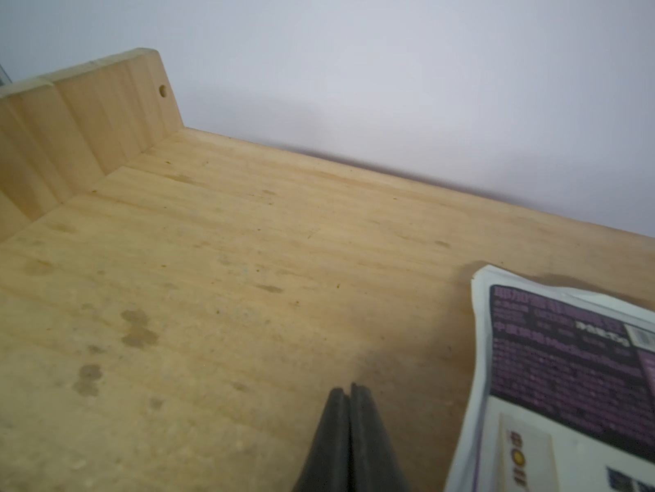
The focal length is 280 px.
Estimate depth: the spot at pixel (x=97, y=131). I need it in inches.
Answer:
6.6 in
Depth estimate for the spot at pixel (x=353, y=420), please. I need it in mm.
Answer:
76 mm
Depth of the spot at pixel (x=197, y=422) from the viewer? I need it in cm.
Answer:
10.5 cm
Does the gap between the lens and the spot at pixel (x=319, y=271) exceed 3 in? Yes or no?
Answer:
yes
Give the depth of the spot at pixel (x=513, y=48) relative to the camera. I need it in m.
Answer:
0.258 m
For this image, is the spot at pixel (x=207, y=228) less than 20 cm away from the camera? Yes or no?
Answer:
yes
